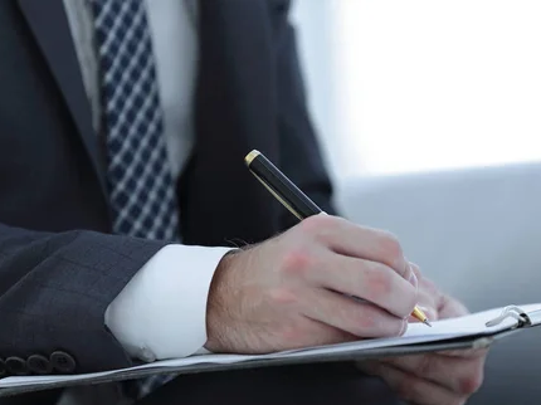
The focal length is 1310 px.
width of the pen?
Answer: 1.2 cm
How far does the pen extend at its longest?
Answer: 13.2 cm
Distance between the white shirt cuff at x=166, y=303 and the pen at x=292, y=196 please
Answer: 9.6 cm
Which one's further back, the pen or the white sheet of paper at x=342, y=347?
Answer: the pen
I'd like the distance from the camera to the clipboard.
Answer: 56.1 cm
